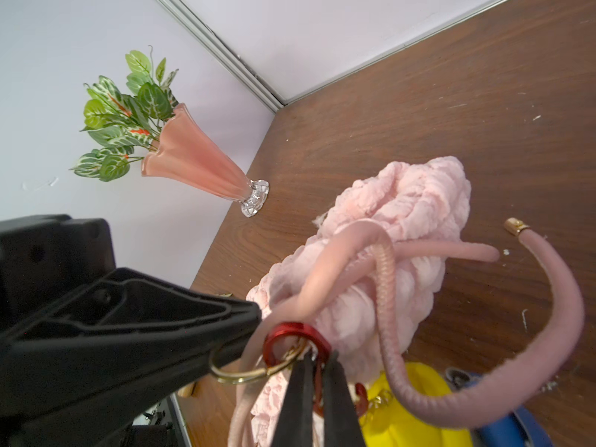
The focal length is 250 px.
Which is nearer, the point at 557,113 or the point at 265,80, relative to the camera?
the point at 557,113

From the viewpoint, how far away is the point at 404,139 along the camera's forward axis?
0.365m

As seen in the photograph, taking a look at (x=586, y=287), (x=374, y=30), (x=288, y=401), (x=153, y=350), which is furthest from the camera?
(x=374, y=30)

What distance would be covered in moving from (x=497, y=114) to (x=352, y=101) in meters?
0.307

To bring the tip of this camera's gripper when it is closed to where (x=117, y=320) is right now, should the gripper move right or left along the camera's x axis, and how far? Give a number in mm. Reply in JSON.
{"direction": "left", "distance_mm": 81}

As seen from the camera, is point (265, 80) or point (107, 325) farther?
point (265, 80)

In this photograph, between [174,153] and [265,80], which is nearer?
[174,153]

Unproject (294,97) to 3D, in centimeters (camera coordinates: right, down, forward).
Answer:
(-0.7, -36.9, 78.4)

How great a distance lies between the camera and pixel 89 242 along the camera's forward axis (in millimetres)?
128

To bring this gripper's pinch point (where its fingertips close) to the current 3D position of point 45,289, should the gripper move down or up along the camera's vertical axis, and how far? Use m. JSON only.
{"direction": "up", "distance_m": 0.025}

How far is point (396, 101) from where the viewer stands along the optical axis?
1.382 feet

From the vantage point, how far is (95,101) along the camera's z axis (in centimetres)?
46.4

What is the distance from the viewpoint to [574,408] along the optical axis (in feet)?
0.483

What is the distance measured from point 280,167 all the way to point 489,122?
0.461 m

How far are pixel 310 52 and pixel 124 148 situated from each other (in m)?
0.464

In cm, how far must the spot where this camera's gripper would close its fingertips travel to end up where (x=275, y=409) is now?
9.1

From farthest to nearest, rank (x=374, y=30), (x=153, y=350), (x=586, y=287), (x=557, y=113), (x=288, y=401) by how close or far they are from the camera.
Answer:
(x=374, y=30), (x=557, y=113), (x=586, y=287), (x=153, y=350), (x=288, y=401)

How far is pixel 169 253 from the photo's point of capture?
74.5cm

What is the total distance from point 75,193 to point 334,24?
2.282 ft

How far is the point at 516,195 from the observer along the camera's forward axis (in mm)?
221

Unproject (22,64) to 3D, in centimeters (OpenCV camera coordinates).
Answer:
(-58.5, -31.4, 55.0)

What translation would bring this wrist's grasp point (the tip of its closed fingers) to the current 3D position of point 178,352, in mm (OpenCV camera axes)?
(-52, -2, 7)

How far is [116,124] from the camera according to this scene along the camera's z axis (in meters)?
0.497

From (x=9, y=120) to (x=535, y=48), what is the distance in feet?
3.035

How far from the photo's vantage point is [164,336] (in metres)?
0.102

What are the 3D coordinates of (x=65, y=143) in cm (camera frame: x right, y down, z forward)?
(-54.3, -17.3, 60.1)

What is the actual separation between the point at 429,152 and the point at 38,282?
1.211 feet
